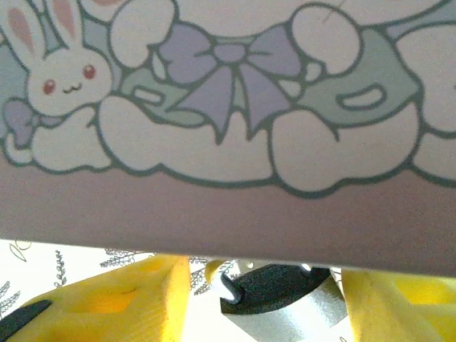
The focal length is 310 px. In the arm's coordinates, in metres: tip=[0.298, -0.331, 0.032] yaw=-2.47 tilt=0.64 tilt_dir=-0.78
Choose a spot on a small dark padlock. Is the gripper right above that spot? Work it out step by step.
Small dark padlock: pixel (273, 287)
Going straight down, the gripper lands at: (265, 264)
Gap right in the picture ≈ 0.003 m
Gap up in the picture ≈ -0.005 m
Picture right, in the arm's axes = (cos(yaw), sin(yaw)) = (cos(-2.47), sin(-2.47)) = (-0.783, -0.622)
Picture up, in the arm's axes = (-sin(yaw), cos(yaw)) = (0.622, -0.783)
Move = gap right × picture right + gap up × picture up = 0.003 × (-0.783, -0.622) + (-0.005) × (0.622, -0.783) = (-0.005, 0.002) m
Target = tip + move = (0.298, -0.331) + (-0.005, 0.002) = (0.293, -0.329) m
Length of the move = √((-0.005)² + 0.002²) = 0.005 m
Lined up (within 0.02 m)? 0.005 < 0.02, so yes
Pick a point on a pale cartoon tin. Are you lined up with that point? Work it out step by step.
Pale cartoon tin: pixel (241, 77)
Going straight down, the gripper lands at: (265, 264)
Gap right in the picture ≈ 0.003 m
Gap up in the picture ≈ 0.034 m
Picture right, in the arm's axes = (cos(yaw), sin(yaw)) = (cos(-2.47), sin(-2.47)) = (-0.783, -0.622)
Picture up, in the arm's axes = (-sin(yaw), cos(yaw)) = (0.622, -0.783)
Move = gap right × picture right + gap up × picture up = 0.003 × (-0.783, -0.622) + 0.034 × (0.622, -0.783) = (0.019, -0.028) m
Target = tip + move = (0.298, -0.331) + (0.019, -0.028) = (0.317, -0.359) m
Length of the move = √(0.019² + (-0.028)²) = 0.034 m
Lined up (within 0.02 m)? 0.034 ≥ 0.02, so no
